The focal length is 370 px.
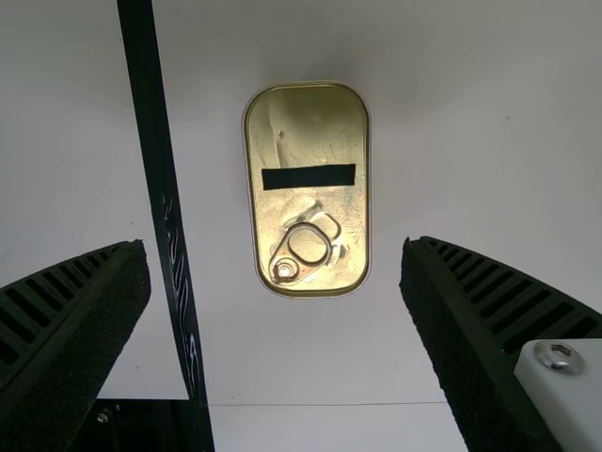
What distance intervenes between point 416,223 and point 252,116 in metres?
0.118

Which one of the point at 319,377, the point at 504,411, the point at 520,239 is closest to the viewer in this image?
the point at 504,411

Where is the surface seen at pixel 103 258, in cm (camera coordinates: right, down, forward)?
(-5.5, 0.9, 10.2)

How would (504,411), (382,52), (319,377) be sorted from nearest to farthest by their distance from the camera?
1. (504,411)
2. (382,52)
3. (319,377)

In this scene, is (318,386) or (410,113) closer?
(410,113)

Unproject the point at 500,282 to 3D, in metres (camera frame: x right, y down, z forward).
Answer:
(0.048, 0.014, 0.088)

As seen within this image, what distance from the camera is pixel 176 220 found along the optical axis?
227 millimetres

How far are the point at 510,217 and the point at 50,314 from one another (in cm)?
22.9

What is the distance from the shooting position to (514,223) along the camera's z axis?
22.1 cm

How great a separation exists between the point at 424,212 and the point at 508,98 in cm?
7.6

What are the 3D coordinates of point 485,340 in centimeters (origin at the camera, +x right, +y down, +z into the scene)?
(3.6, 2.2, 7.1)

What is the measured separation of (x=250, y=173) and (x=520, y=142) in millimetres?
154

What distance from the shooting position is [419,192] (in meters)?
0.217

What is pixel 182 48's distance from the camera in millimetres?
199

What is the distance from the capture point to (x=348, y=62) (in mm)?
198

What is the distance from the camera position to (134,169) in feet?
0.716

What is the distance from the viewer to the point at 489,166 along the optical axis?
212 millimetres

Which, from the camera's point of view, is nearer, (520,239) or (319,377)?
(520,239)

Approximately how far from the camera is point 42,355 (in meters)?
0.067

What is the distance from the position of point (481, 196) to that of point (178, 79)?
0.610ft

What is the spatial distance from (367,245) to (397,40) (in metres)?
0.110

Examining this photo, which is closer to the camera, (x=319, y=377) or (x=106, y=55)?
(x=106, y=55)

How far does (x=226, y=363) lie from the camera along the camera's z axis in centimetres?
25.4
